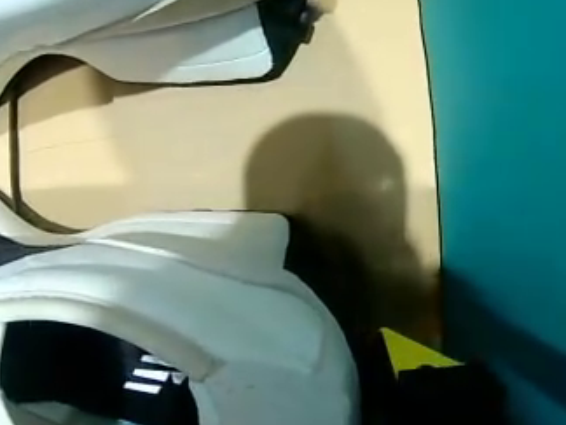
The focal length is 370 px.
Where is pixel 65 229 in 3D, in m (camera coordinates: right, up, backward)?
(-0.109, -0.009, -0.162)

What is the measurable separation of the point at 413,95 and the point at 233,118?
0.080m

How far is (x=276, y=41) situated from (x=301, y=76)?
0.076 feet

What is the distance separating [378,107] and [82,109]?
13.8cm

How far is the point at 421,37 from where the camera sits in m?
0.150

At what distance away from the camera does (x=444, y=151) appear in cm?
14.6

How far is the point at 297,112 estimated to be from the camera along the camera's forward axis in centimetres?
15.3

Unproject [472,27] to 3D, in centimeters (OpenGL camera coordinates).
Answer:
(6.4, 6.5, -10.6)

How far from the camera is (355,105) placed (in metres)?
0.153

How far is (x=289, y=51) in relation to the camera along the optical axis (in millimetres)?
144

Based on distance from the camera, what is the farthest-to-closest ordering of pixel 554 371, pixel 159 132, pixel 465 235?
pixel 159 132 > pixel 465 235 > pixel 554 371

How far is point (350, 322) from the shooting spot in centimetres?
16.3

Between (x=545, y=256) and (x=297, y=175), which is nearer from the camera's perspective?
(x=545, y=256)

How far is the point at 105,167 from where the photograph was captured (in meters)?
0.157

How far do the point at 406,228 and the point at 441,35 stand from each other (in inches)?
3.38

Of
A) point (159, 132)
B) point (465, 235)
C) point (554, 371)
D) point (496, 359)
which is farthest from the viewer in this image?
point (159, 132)

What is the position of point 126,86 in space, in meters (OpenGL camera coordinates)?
(-0.073, 0.056, -0.153)

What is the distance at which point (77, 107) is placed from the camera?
0.155 meters

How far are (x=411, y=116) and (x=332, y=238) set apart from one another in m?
0.064

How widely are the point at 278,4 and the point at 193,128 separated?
0.063 m

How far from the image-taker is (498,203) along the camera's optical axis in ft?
0.351

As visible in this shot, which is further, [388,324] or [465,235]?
[388,324]

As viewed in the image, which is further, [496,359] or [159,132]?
[159,132]
